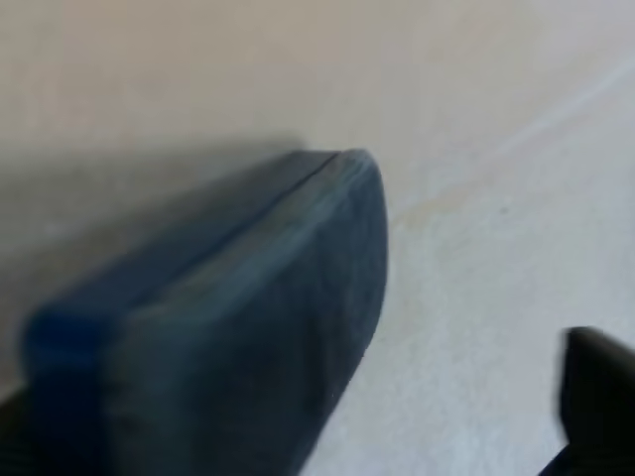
the spot at pixel x=602, y=228 camera distance (meters) = 0.280
nearer item, the spot at pixel x=610, y=47 vs the spot at pixel x=259, y=180 = spot at pixel x=259, y=180
spatial distance the spot at pixel x=62, y=72 to the spot at pixel x=259, y=180 (meters) = 0.055
the spot at pixel x=233, y=137 distance from lens (meters) = 0.154
the spot at pixel x=547, y=74 depth (meters) = 0.224
farther of the spot at pixel x=441, y=90 and the spot at pixel x=62, y=72 = spot at pixel x=441, y=90
line length the spot at pixel x=610, y=47 to the spot at pixel x=602, y=228 (meters) = 0.082
the spot at pixel x=547, y=74 distance from the spot at pixel x=233, y=137 (meters) = 0.131
